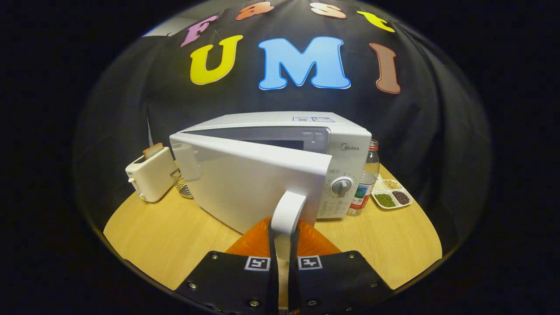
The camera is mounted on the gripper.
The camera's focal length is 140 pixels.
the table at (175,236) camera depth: 24.4cm
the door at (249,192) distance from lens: 15.6cm
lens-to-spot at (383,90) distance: 39.9cm
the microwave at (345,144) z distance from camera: 20.4cm
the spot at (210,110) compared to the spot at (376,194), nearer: The spot at (376,194)
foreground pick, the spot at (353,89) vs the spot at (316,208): The spot at (316,208)
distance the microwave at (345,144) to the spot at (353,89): 40.4cm
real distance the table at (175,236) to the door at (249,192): 32.2cm
